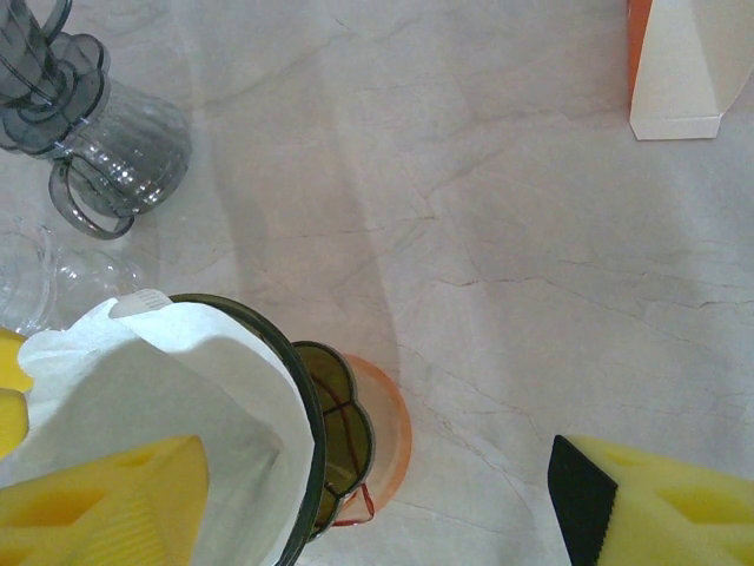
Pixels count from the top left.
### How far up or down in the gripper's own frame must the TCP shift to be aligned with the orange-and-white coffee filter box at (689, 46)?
up by 7.9cm

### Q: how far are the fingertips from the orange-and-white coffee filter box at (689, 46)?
32.5cm

